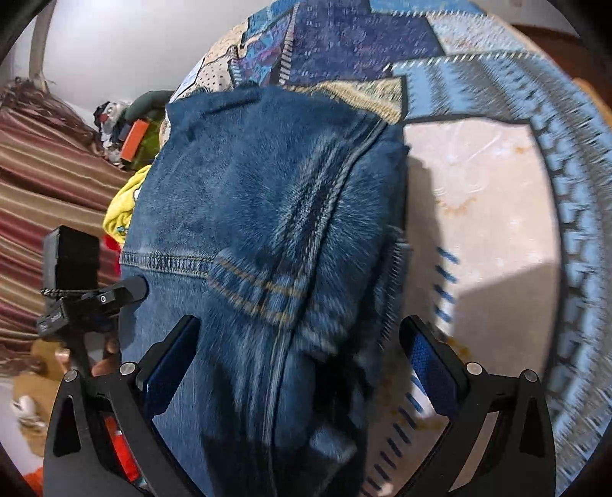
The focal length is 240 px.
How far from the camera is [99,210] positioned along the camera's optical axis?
131.5 centimetres

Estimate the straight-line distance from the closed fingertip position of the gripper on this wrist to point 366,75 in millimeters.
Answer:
208

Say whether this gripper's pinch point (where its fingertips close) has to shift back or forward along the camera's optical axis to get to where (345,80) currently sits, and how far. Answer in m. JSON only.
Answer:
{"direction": "forward", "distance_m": 0.042}

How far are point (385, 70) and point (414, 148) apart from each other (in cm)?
12.6

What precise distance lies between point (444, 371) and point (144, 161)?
193.8 cm

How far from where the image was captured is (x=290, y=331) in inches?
3.33

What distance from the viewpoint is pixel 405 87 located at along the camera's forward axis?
5.20 inches

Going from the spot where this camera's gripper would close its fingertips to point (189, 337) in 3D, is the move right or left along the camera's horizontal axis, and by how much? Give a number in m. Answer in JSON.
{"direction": "left", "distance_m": 0.049}

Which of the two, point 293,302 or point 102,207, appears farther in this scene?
point 102,207

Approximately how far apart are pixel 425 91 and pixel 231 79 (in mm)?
408

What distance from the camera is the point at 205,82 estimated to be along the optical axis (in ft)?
1.228

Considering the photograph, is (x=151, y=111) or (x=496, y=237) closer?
(x=496, y=237)

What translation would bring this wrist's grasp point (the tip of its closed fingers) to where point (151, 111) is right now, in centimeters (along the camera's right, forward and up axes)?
(-95.5, 97.8, 94.9)

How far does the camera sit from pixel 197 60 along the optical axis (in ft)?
3.309

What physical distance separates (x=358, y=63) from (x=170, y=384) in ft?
0.946

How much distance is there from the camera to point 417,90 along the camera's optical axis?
12.3 cm

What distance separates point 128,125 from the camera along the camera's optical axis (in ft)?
3.405

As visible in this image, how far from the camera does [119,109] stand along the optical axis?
1.007 metres

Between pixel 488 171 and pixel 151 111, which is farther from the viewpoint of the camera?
pixel 151 111

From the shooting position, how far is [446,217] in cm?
9.1

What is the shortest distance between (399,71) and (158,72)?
1.739m

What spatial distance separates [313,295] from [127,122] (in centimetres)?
167.0

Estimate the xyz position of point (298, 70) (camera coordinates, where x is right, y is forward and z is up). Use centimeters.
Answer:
(-0.1, 21.0, 20.6)

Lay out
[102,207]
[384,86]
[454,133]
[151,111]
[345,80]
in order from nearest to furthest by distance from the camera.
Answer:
[454,133], [384,86], [345,80], [151,111], [102,207]

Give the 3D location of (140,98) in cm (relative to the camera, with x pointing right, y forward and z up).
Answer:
(-101.8, 102.1, 99.1)

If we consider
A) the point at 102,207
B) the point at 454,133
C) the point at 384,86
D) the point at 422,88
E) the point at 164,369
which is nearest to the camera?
the point at 164,369

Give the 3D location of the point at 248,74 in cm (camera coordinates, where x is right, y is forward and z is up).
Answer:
(-7.9, 28.8, 27.9)
